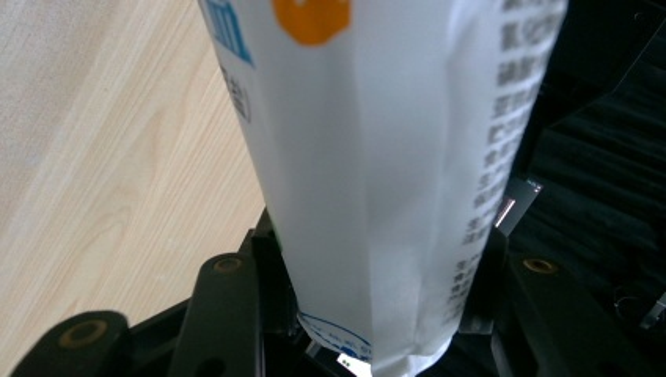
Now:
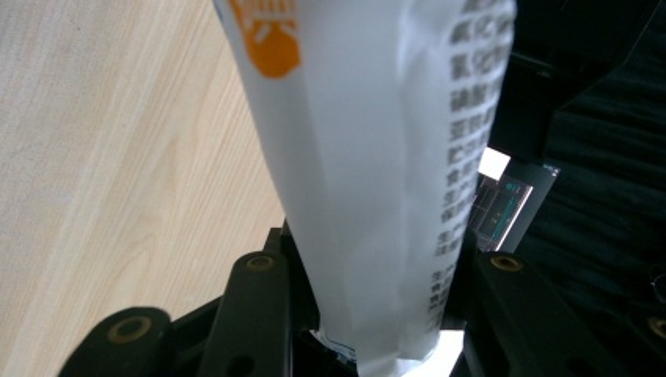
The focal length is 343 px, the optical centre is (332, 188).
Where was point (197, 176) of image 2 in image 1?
[180, 152]
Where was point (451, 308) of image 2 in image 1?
on the gripper
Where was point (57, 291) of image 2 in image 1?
[17, 256]
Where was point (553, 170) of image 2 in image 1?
[536, 186]
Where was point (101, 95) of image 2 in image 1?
[84, 53]
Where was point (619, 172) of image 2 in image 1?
[598, 194]
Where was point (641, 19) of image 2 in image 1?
[635, 49]
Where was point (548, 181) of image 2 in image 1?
[530, 196]
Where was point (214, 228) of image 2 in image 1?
[193, 208]
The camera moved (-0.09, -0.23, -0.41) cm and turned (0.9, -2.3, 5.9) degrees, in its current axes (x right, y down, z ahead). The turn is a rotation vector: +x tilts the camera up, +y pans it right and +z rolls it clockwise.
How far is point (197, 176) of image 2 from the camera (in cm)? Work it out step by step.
Match in image 1: (180, 152)
Lens distortion: small
Corrected for the turn = (180, 152) rotated by (-0.9, 2.3, -5.9) degrees = (194, 173)
Shift in x = 194 − 197 = -3 px, too small to triangulate
Estimated depth ≈ 26.5 cm
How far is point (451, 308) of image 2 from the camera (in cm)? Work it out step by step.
Match in image 1: it moves with the camera, so can't triangulate
Estimated depth ≈ 8.3 cm
